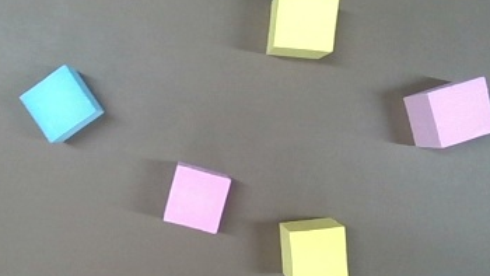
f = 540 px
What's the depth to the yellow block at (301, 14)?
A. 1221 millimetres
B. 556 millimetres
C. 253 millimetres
B. 556 millimetres

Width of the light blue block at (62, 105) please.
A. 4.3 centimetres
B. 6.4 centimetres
B. 6.4 centimetres

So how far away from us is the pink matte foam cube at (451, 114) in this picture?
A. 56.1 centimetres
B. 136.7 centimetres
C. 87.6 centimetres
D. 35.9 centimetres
A. 56.1 centimetres

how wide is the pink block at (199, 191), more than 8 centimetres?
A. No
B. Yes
A. No

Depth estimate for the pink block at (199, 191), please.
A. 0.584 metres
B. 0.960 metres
A. 0.584 metres

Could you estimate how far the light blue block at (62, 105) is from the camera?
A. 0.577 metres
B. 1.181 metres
A. 0.577 metres

